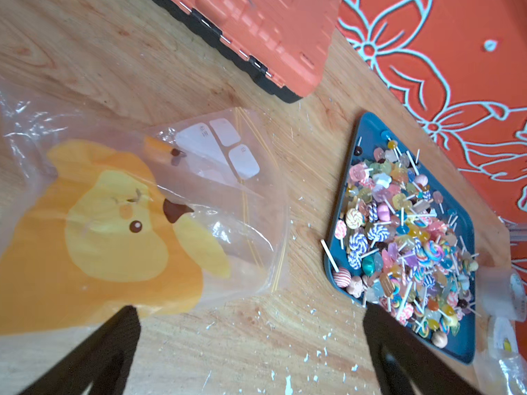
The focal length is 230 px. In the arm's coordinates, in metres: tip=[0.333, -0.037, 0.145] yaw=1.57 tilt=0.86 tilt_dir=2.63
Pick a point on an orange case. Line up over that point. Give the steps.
Orange case: at (274, 22)
Spot straight below the gripper: (175, 280)
Error right in the image ≈ 0.067 m
Error up in the image ≈ 0.238 m
Image right, in the arm's axes = (cos(yaw), sin(yaw)) = (cos(1.57), sin(1.57)) = (0.001, 1.000)
Image up, in the arm's axes = (-sin(yaw), cos(yaw)) = (-1.000, 0.001)
Move = error right × image right + error up × image up = 0.067 × (0.001, 1.000) + 0.238 × (-1.000, 0.001) = (-0.238, 0.067) m
Target = tip + move = (0.333, -0.037) + (-0.238, 0.067) = (0.095, 0.030) m
Distance to move = √((-0.238)² + 0.067²) = 0.247 m
Lined up before the move (within 0.02 m)? 0.247 ≥ 0.02, so no
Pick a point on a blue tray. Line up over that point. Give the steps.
Blue tray: at (373, 130)
Spot straight below the gripper: (175, 280)
Error right in the image ≈ 0.310 m
Error up in the image ≈ 0.208 m
Image right, in the arm's axes = (cos(yaw), sin(yaw)) = (cos(1.57), sin(1.57)) = (0.001, 1.000)
Image up, in the arm's axes = (-sin(yaw), cos(yaw)) = (-1.000, 0.001)
Move = error right × image right + error up × image up = 0.310 × (0.001, 1.000) + 0.208 × (-1.000, 0.001) = (-0.208, 0.310) m
Target = tip + move = (0.333, -0.037) + (-0.208, 0.310) = (0.125, 0.273) m
Distance to move = √((-0.208)² + 0.310²) = 0.373 m
Lined up before the move (within 0.02 m)? 0.373 ≥ 0.02, so no
